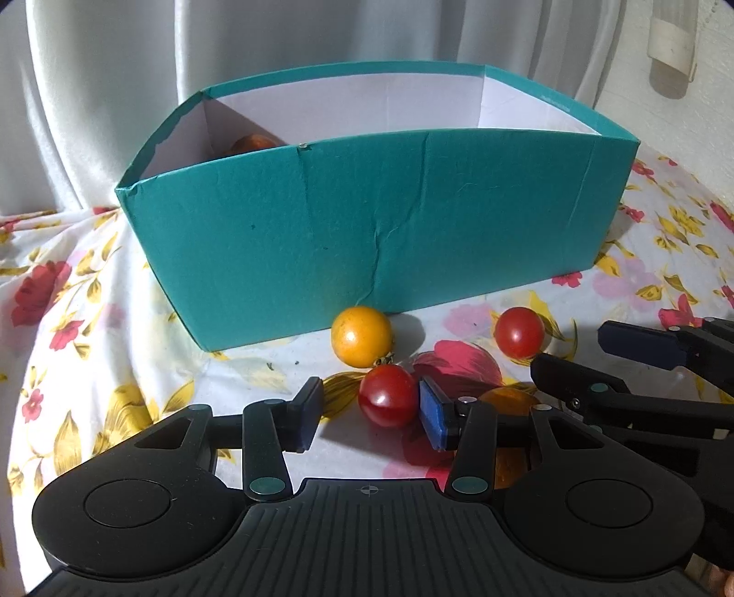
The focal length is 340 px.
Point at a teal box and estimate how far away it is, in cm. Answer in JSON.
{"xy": [414, 185], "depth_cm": 13.7}
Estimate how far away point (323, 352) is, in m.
0.185
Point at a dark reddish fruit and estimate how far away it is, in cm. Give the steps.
Pixel: (388, 390)
Edges: (388, 364), (388, 427)
Apparent size = 427 - 364 = 63 px
True size ≈ 2.8 cm
Depth = focal length · true size / apparent size = 340 · 2.8 / 63 = 15.1 cm
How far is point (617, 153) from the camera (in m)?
0.149
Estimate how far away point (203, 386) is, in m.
0.171
